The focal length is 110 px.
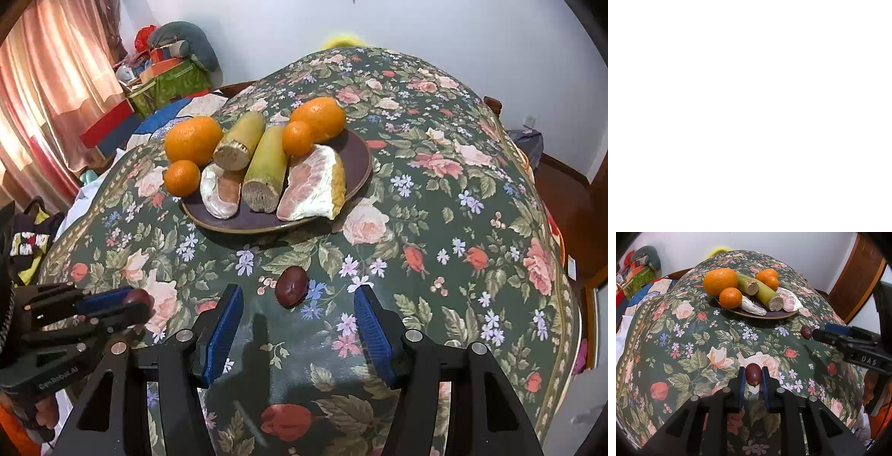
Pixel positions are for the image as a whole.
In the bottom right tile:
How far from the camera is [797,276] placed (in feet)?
1.480

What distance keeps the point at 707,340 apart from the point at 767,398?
0.116 m

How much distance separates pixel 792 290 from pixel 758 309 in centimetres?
21.1

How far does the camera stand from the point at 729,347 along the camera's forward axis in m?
0.145

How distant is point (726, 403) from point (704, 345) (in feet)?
0.323

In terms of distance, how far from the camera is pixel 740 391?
0.079 m

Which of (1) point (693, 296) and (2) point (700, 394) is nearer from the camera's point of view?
(2) point (700, 394)

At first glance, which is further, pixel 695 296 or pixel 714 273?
pixel 695 296

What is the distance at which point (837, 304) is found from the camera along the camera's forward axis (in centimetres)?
146.3

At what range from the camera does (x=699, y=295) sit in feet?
0.648

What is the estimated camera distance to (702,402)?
0.209 ft

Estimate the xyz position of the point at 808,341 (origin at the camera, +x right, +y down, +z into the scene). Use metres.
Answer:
(0.099, -0.004, 0.176)

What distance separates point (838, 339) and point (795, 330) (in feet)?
0.307

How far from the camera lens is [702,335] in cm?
14.6

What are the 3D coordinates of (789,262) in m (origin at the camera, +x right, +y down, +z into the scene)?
(0.523, -1.204, 1.187)

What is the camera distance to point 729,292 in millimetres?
145

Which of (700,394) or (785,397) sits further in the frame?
(700,394)

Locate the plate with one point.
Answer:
(771, 316)
